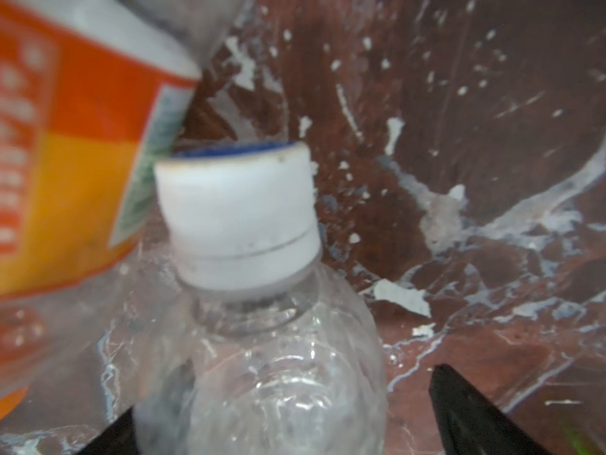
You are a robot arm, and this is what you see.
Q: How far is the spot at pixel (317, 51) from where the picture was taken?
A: 7 centimetres
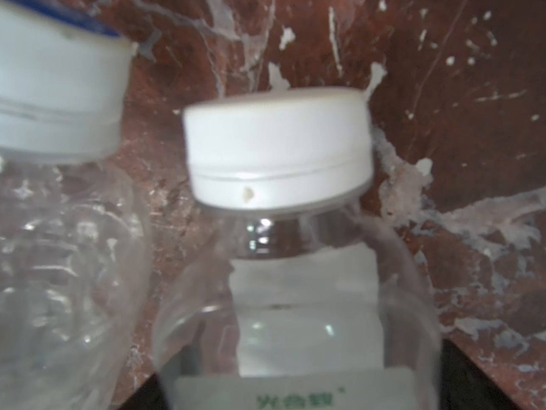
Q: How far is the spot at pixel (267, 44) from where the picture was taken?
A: 8 centimetres
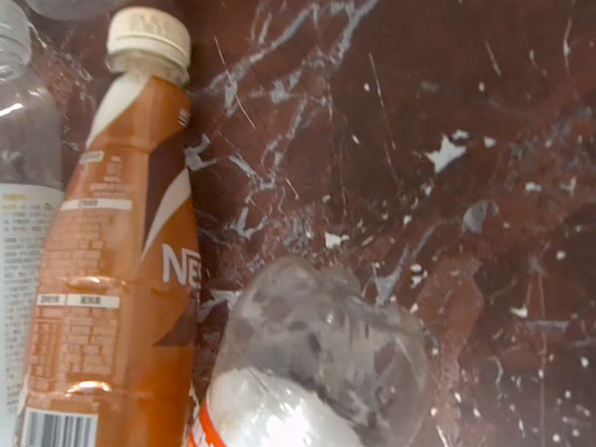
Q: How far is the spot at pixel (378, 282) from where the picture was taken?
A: 18 centimetres
